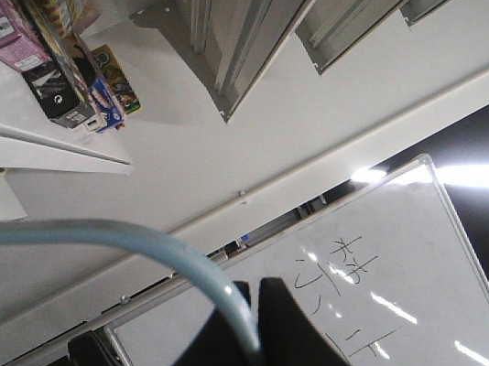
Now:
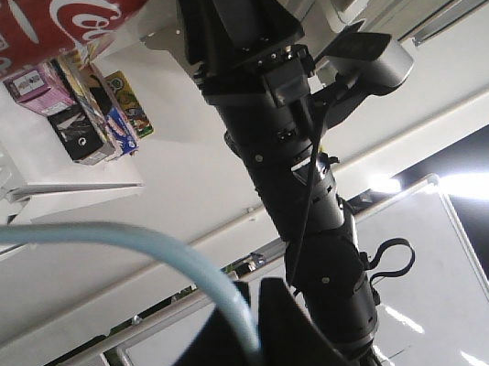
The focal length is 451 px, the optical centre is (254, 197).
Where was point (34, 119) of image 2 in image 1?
[7, 74]
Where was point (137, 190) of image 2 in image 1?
[125, 169]
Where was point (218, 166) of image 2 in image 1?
[209, 148]
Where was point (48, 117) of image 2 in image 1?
[23, 73]
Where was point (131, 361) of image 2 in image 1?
[119, 341]
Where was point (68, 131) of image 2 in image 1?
[43, 88]
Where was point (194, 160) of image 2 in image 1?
[185, 142]
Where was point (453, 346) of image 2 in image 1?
[443, 329]
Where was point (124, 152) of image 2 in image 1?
[108, 124]
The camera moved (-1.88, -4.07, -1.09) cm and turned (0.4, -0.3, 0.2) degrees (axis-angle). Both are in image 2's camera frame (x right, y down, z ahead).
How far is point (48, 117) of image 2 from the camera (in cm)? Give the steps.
In image 1: (23, 73)
Lens distortion: small
Corrected for the turn = (23, 73) rotated by (-0.4, 0.3, -0.2) degrees = (26, 78)
Disparity in y = 78 − 117 = -39 px
Pixels from centre = 78 − 197 = -119 px
Depth = (focal length × move down − pixels from centre × move ahead) / disparity = (451 × (-4.07) − (-119) × (-1.09)) / (-39) = (-1835.57 − 129.71) / (-39) = -1965.28 / (-39) = 50.4 cm
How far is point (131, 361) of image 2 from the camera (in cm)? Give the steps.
In image 1: (119, 341)
Lens distortion: small
Corrected for the turn = (119, 341) rotated by (-0.4, 0.3, -0.2) degrees = (122, 345)
Disparity in y = 345 − 361 = -16 px
Pixels from centre = 345 − 197 = 148 px
Depth = (focal length × move down − pixels from centre × move ahead) / disparity = (451 × (-4.07) − 148 × (-1.09)) / (-16) = (-1835.57 − (-161.32)) / (-16) = -1674.25 / (-16) = 104.6 cm
